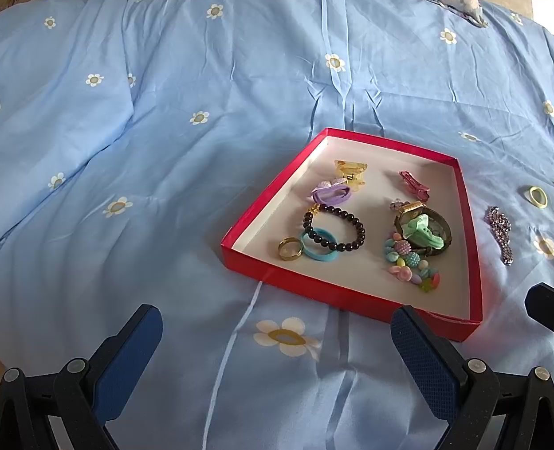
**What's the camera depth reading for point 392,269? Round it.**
0.22 m

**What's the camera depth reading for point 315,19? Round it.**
0.49 m

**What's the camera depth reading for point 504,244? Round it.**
0.23 m

